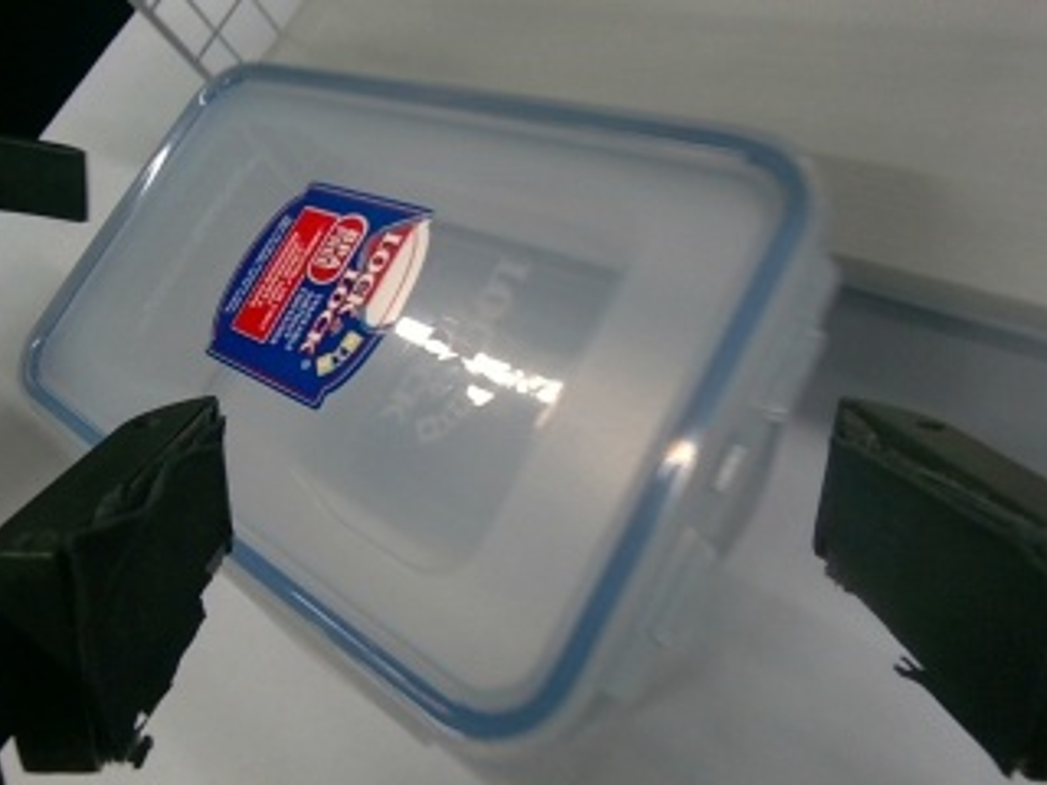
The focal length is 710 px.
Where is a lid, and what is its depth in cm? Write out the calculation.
Location: (453, 276)
Endpoints: (266, 586), (522, 103)
Size in pixels = sqrt((522 - 266)^2 + (586 - 103)^2) = 547 px
True size: about 11.8 cm
Depth = focal length * true size / size in pixels = 710 * 11.8 / 547 = 15.3 cm
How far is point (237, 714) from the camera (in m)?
0.211
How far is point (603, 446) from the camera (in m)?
0.121
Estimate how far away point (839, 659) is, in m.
0.153
